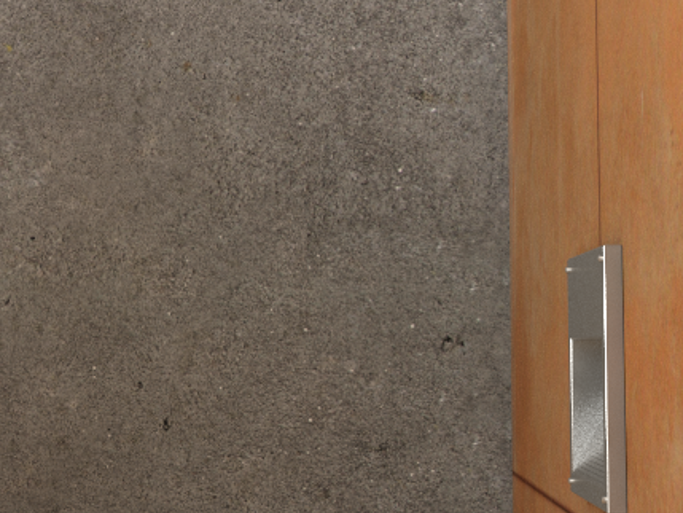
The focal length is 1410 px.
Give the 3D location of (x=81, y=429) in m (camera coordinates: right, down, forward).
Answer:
(-0.43, 0.28, 2.30)

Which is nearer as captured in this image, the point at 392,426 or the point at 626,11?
the point at 626,11

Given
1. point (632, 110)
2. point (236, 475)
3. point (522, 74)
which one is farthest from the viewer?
point (236, 475)

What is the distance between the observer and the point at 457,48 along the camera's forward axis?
2.34 metres

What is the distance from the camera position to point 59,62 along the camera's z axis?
234 centimetres

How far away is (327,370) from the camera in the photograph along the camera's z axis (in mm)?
2305

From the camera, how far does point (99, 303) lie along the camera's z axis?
231 centimetres

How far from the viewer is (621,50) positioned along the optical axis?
4.61 ft

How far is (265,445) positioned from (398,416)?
0.22 metres

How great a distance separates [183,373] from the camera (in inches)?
90.7

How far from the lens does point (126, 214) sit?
7.62ft

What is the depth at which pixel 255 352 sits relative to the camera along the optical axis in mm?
2306

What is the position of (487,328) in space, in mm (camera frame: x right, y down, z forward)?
(235, 116, 2309)

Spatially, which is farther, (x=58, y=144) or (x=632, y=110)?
(x=58, y=144)

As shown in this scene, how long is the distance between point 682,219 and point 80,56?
141cm

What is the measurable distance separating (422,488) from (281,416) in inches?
10.0

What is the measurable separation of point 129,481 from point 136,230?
0.41 metres

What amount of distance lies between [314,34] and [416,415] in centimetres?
65

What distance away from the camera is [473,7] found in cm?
235

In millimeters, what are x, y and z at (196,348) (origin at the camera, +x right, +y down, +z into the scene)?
(-238, 150, 2307)

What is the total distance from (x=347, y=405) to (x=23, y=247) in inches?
23.4

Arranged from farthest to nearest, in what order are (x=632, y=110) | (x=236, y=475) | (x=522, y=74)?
(x=236, y=475) > (x=522, y=74) > (x=632, y=110)

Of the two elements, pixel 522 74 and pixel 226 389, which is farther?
pixel 226 389
